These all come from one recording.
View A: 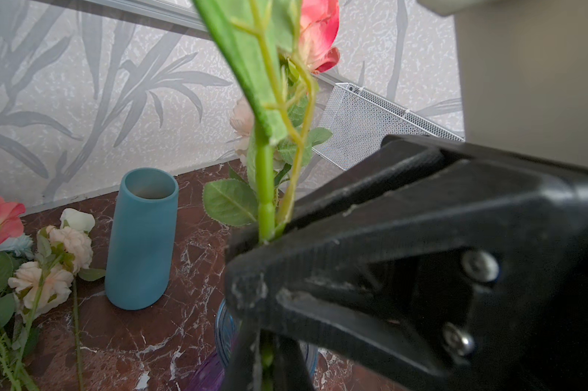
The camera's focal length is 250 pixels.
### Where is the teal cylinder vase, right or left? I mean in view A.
Left.

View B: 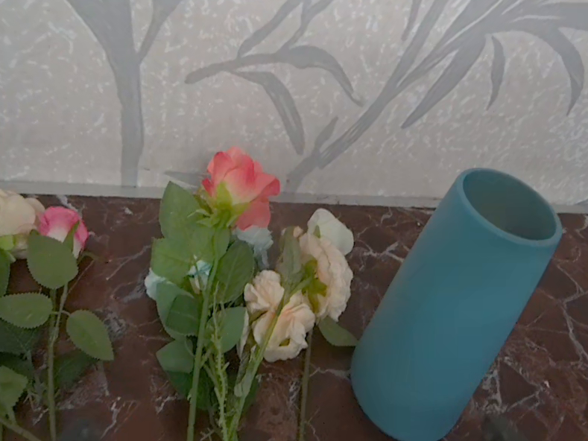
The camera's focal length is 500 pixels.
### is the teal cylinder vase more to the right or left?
Right.

